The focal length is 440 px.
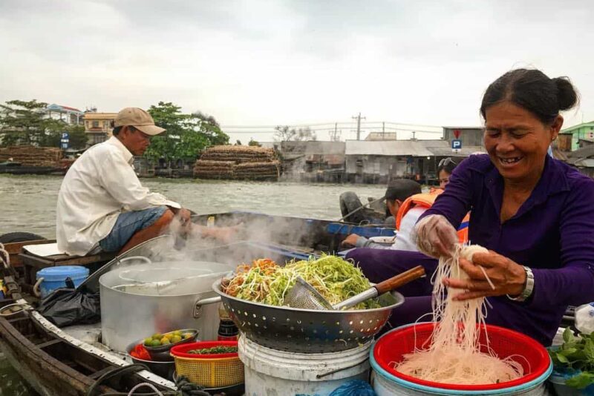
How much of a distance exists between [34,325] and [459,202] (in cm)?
387

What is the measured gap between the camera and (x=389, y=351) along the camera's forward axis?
7.51 feet

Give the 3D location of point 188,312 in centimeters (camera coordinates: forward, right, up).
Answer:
(341, -83, -88)

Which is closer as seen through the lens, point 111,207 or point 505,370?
point 505,370

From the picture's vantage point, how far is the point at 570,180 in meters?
2.28

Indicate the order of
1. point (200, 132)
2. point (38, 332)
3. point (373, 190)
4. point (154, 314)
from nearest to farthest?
point (154, 314) < point (38, 332) < point (373, 190) < point (200, 132)

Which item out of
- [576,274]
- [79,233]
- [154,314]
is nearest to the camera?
[576,274]

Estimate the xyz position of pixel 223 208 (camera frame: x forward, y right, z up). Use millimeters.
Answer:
(22766, -3793, -553)

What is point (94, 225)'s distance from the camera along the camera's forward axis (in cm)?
523

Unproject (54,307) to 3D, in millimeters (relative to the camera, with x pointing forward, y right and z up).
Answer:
(4141, -2264, -1023)

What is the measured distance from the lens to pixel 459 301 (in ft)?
6.48

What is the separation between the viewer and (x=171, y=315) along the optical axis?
3.36m

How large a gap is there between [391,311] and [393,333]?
0.50 feet

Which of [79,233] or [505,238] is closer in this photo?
[505,238]

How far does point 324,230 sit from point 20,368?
522 cm

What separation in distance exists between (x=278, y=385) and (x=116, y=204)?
4.02m

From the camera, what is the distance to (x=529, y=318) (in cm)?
237

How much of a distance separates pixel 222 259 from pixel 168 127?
47.5 m

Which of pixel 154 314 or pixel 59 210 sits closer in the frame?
pixel 154 314

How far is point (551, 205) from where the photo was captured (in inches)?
89.8

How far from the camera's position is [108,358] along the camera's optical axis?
320cm

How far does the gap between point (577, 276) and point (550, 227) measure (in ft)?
1.40

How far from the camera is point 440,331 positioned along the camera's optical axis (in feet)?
7.36
